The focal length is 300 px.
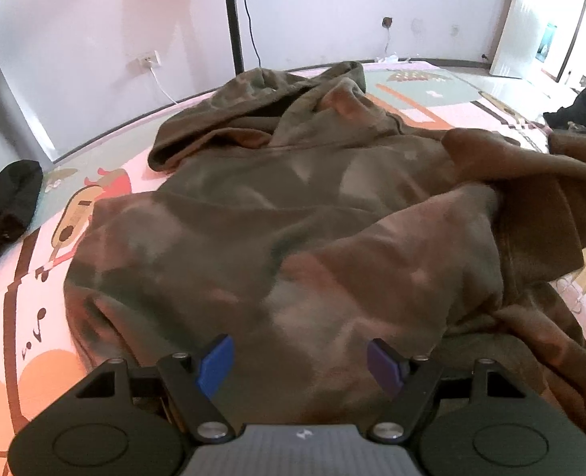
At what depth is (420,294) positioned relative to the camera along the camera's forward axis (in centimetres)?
18.4

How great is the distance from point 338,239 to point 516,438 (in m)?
0.195

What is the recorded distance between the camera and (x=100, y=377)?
71 mm

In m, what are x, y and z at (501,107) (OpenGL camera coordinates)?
(0.450, 0.301, -0.499)

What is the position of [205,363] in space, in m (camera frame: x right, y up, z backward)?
(-0.032, -0.044, -0.099)

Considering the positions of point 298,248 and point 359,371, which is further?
point 298,248

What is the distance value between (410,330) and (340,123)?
25.4cm

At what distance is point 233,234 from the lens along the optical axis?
0.246 metres

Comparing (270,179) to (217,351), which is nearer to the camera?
(217,351)

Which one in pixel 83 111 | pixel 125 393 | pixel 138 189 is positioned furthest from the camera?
pixel 83 111

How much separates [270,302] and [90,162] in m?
0.411

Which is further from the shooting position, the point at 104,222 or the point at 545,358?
the point at 104,222

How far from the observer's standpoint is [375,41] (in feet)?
4.701

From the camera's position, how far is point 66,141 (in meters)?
1.049

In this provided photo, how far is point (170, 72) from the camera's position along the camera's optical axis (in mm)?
1108

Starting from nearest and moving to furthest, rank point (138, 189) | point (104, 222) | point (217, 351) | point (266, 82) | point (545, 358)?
point (217, 351) → point (545, 358) → point (104, 222) → point (138, 189) → point (266, 82)

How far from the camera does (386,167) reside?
31.5 cm

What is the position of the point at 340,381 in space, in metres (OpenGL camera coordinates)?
(0.029, -0.086, -0.166)

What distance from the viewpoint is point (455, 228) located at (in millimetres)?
188

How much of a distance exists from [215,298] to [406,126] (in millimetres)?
324

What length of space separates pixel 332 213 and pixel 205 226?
0.358 ft

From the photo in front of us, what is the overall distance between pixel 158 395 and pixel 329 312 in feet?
0.437

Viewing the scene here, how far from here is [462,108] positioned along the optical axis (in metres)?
0.464
